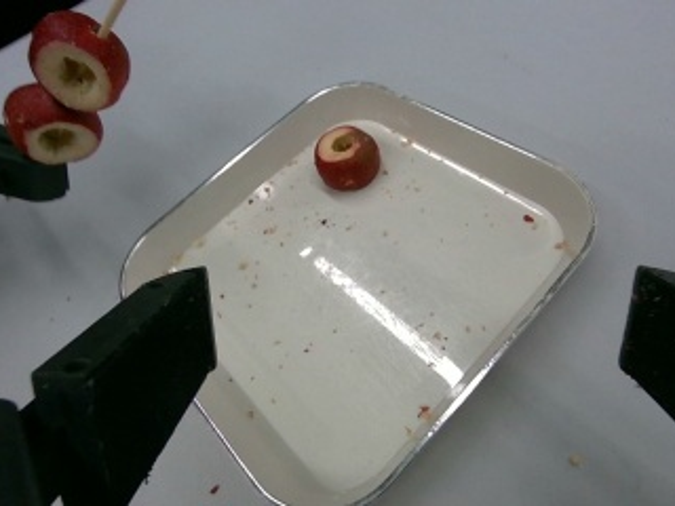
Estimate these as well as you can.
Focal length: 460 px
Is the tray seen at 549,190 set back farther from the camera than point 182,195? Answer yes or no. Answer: no
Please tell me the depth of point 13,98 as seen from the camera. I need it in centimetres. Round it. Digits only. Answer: 17
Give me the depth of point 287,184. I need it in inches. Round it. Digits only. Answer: 9
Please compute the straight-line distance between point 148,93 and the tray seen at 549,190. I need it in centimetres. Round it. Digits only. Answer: 27
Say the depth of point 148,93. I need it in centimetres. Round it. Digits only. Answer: 32
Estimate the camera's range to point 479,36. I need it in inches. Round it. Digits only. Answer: 10
